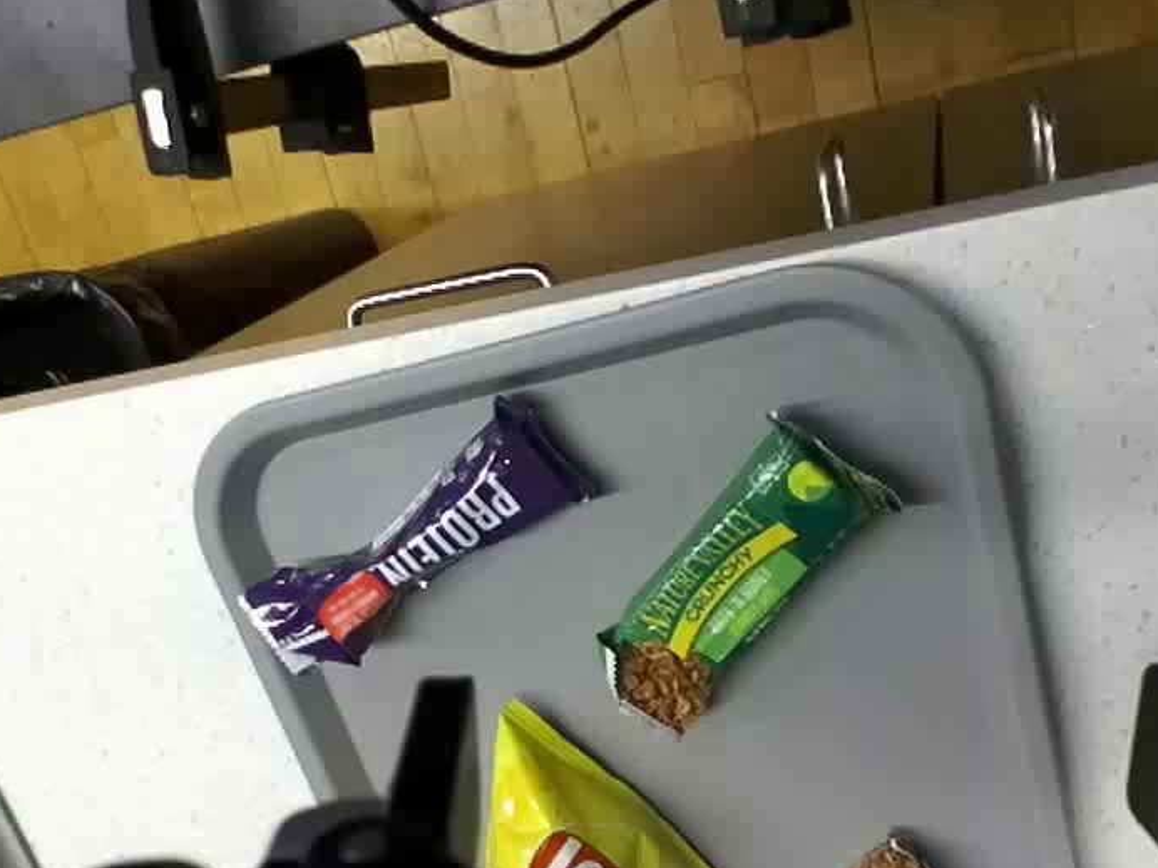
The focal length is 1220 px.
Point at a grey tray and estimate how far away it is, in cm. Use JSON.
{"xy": [874, 731], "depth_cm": 46.8}
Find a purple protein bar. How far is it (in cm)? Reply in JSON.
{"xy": [509, 480], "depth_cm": 43.9}
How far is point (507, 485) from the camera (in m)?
0.440
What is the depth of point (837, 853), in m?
0.498
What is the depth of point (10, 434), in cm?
51.4
